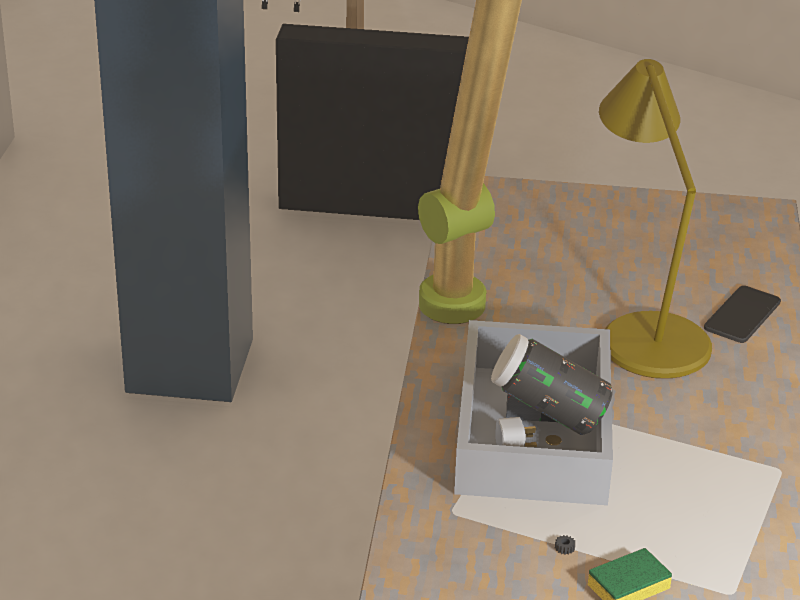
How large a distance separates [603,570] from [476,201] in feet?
2.084

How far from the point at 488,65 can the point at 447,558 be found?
666mm

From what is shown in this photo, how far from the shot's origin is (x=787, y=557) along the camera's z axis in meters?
2.187

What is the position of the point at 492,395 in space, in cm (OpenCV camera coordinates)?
(13.0, 13.5, 245.7)

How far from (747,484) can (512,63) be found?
3.298m

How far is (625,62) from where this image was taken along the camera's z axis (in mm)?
5478

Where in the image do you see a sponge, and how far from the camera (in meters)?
(630,577), 2.111 meters

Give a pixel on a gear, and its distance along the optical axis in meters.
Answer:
[565,544], 2.196 meters

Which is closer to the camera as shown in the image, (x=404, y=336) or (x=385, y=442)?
(x=385, y=442)

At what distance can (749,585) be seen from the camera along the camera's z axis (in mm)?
2142

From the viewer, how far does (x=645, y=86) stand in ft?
8.188

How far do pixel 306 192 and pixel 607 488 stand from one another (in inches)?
97.64

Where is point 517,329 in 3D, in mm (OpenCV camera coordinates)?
(167, 42, 2471)

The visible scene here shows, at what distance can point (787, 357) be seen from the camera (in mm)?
2558

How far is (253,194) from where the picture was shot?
15.491 feet

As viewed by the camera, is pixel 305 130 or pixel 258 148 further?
pixel 258 148

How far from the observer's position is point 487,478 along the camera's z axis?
225.7 centimetres

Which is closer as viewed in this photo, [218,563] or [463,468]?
[463,468]

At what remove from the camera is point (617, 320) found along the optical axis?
102.29 inches
